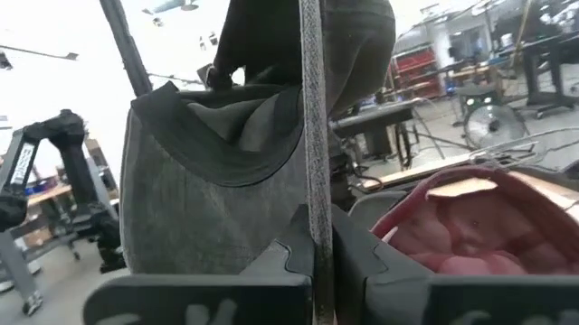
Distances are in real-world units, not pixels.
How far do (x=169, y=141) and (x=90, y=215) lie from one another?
27.87 inches

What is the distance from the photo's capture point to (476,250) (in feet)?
1.049

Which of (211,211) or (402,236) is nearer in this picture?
(211,211)

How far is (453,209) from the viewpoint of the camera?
341mm

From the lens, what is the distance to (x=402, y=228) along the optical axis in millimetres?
337

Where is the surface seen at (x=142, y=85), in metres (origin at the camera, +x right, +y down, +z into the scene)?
(-0.324, -0.172, 0.640)

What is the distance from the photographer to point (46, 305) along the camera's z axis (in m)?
2.764

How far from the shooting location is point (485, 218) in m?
0.326

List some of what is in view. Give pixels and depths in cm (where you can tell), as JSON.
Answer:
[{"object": "maroon hat", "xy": [461, 226], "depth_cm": 33.6}, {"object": "grey hat", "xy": [217, 162]}]

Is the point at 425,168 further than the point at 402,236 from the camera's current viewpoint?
Yes

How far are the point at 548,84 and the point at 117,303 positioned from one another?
5.005 metres

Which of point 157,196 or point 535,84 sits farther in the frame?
point 535,84

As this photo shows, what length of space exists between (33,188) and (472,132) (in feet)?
15.460

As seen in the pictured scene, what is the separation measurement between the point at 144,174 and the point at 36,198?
12.428 feet

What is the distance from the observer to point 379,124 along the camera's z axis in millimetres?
1200

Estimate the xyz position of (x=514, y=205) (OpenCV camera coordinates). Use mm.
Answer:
(240, 45, 312)

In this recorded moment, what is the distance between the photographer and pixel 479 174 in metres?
0.325

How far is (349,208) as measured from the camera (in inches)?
25.89
